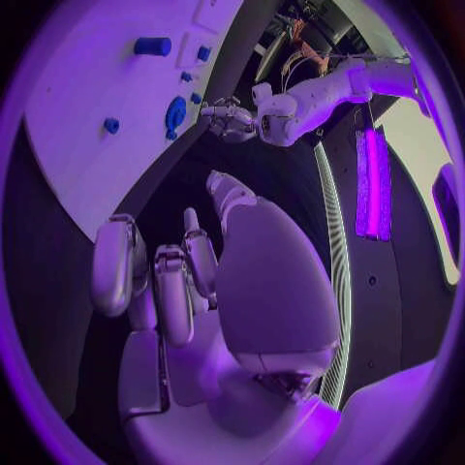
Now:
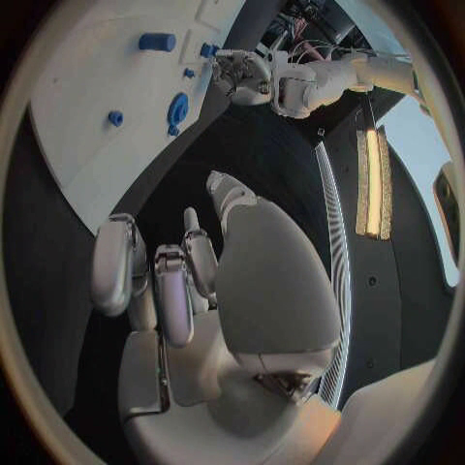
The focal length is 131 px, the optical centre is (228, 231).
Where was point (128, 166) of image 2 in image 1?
[126, 171]
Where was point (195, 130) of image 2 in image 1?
[193, 133]
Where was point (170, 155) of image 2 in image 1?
[168, 159]
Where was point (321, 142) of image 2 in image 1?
[320, 143]
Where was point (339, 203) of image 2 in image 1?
[339, 206]
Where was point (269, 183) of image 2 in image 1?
[268, 184]
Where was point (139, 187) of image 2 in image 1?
[137, 192]
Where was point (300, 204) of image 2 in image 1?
[300, 205]
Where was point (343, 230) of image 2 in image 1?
[343, 232]
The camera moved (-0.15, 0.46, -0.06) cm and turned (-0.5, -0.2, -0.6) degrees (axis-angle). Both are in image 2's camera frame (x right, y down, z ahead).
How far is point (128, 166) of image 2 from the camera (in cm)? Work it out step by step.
In image 1: (126, 171)
Lens distortion: too large to triangulate
Depth ≈ 17.5 cm
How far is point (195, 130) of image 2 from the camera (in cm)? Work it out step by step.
In image 1: (193, 133)
Lens distortion: too large to triangulate
Depth ≈ 42.1 cm
